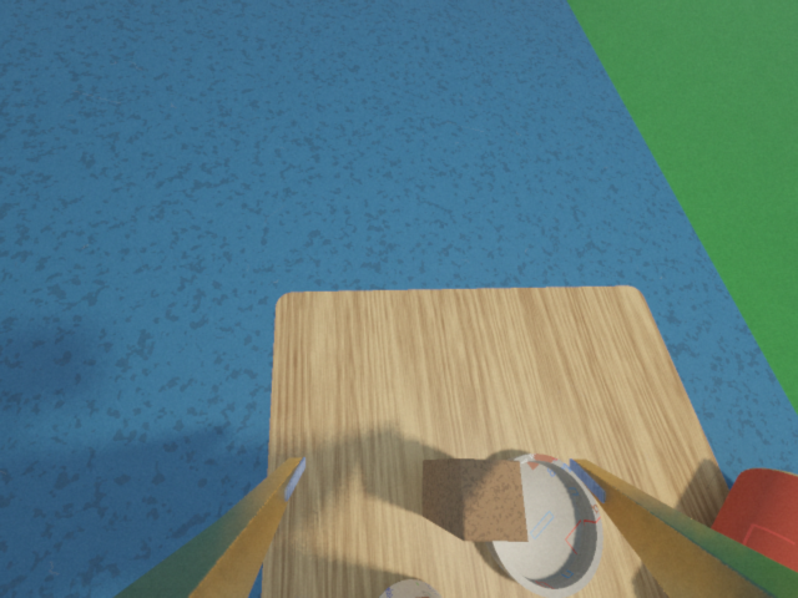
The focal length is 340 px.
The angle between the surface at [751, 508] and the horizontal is 79 degrees.
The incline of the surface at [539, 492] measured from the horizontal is 0 degrees.
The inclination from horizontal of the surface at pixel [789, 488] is 56 degrees.
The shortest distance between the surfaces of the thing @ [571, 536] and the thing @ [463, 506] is 0.3in.
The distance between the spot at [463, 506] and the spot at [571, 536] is 5.2in.
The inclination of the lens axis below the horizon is 63 degrees.
